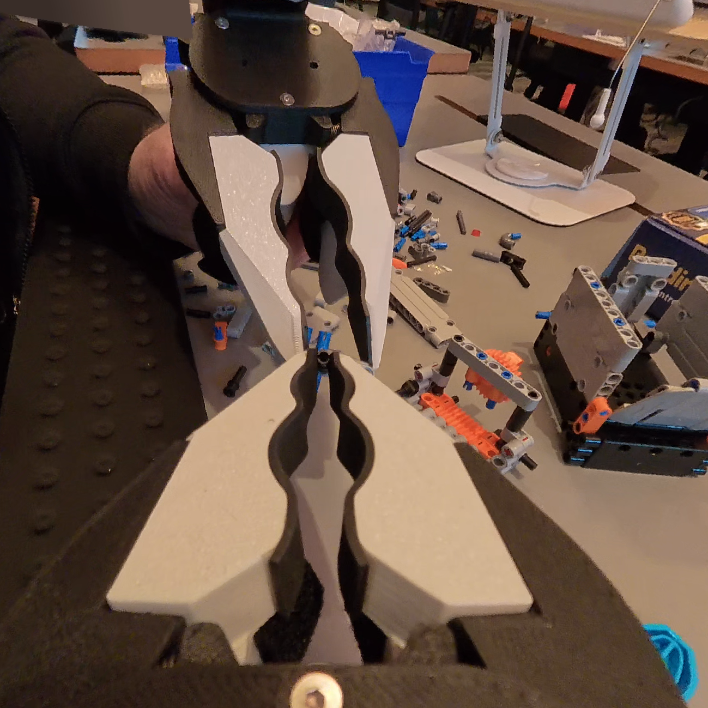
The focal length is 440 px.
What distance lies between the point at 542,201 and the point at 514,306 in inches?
8.44

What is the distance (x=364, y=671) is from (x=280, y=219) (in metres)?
0.196

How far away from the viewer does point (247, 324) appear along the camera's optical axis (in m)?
0.309

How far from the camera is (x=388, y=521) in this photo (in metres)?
0.074

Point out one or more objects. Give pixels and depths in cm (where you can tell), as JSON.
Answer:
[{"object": "black pin", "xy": [325, 361]}, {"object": "book stand", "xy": [535, 187], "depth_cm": 54.9}]

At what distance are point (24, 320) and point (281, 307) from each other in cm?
19.7

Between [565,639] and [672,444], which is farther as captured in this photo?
[672,444]

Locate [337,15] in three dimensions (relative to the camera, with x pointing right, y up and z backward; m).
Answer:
(-0.025, 0.414, -0.595)

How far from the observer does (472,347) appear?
0.780 feet

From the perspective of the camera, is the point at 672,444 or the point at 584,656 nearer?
the point at 584,656

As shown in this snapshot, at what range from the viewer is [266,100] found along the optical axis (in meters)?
0.186

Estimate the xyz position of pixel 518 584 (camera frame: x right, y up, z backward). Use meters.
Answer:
(0.025, -0.035, -0.065)

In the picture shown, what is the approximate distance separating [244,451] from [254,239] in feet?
0.336

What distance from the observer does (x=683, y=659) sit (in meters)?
0.171

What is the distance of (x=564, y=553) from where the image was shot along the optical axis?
71mm

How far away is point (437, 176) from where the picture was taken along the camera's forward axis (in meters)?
0.559

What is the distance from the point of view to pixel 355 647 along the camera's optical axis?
0.163 metres
